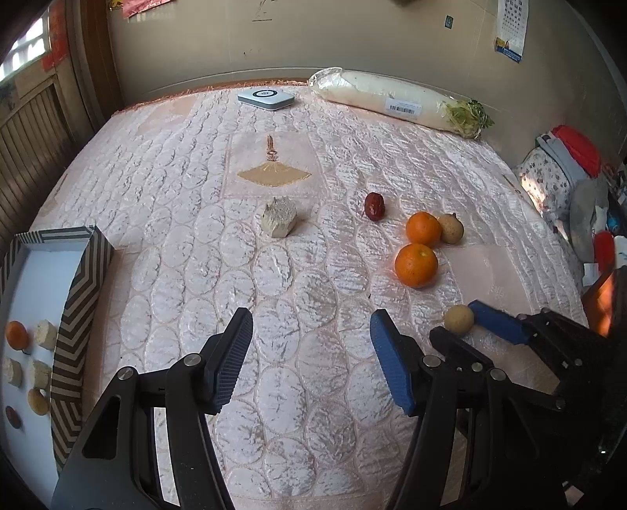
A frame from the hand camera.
The span of the pale rough chunk at x=277, y=222 from edge to edge is 2.8 centimetres.
The tan round fruit at x=458, y=317 sits 14.7 centimetres from the camera.
